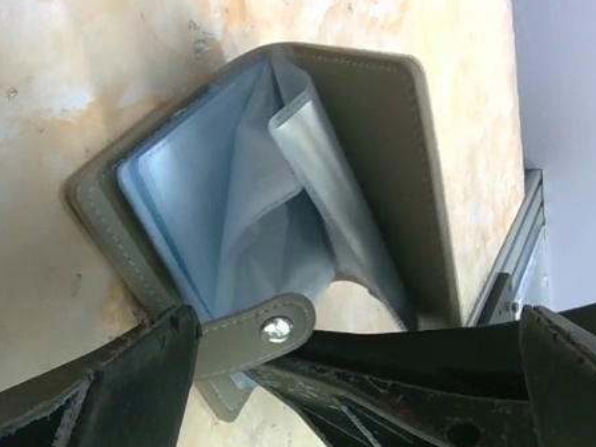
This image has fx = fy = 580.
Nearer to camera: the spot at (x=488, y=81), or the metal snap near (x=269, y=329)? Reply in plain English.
Of the two, the spot at (x=488, y=81) and the metal snap near (x=269, y=329), the one nearest the camera is the metal snap near (x=269, y=329).
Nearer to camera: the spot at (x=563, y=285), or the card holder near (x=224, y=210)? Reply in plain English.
Of the two, the spot at (x=563, y=285) and the card holder near (x=224, y=210), the one nearest the camera is the card holder near (x=224, y=210).
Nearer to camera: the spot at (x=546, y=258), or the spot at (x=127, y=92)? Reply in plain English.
Of the two, the spot at (x=546, y=258) and the spot at (x=127, y=92), the one nearest the camera is the spot at (x=127, y=92).
